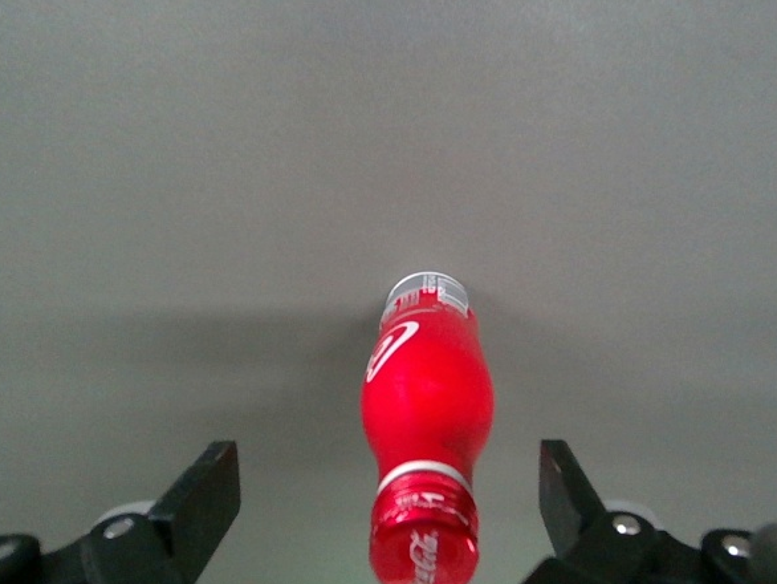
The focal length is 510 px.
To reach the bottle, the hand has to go right.
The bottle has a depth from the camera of 0.16 metres.
